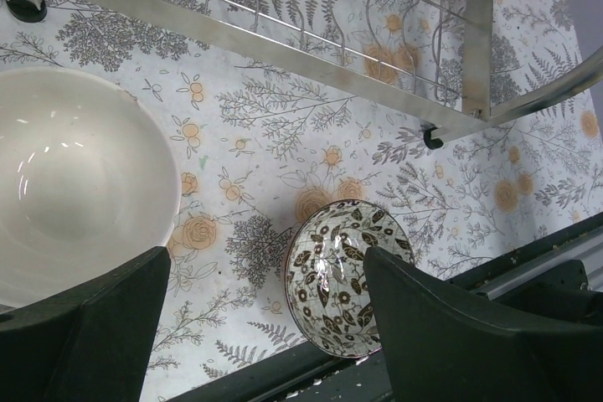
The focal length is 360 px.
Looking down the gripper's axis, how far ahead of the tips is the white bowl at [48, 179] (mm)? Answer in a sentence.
The remaining forward travel before the fingers are even with the white bowl at [48, 179] is 71 millimetres.

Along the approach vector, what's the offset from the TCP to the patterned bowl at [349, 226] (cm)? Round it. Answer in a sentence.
The remaining forward travel before the fingers are even with the patterned bowl at [349, 226] is 10 centimetres.

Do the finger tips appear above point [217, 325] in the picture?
Yes.

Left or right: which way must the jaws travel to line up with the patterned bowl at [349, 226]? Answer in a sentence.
To center on the patterned bowl at [349, 226], the arm must translate right.

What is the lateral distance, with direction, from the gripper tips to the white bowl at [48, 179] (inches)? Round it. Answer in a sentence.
The TCP must translate sideways to align with the white bowl at [48, 179], by 5 inches left.

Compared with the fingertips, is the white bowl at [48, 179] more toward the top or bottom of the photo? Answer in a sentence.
The white bowl at [48, 179] is closer to the top edge than the fingertips.

